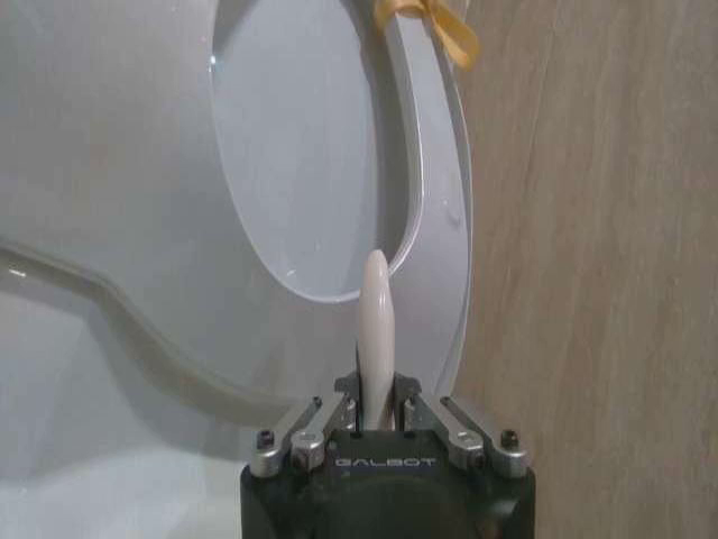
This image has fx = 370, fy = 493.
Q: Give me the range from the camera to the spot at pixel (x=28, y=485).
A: Approximately 18.8 cm.
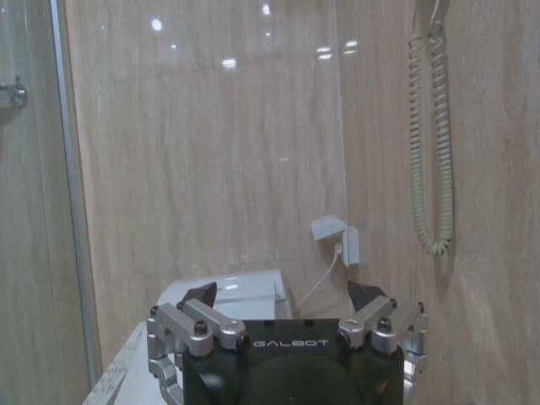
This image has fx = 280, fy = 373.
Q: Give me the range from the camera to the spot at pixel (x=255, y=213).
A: Approximately 92.9 cm.
